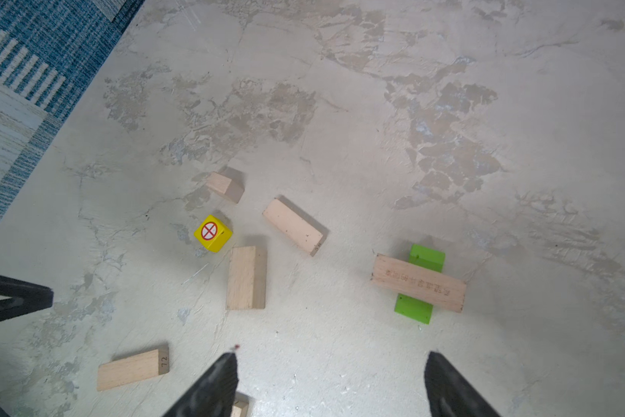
Relative to my fingers, the red-marked yellow cube is on my left.
The camera depth at the red-marked yellow cube is 0.29 metres.
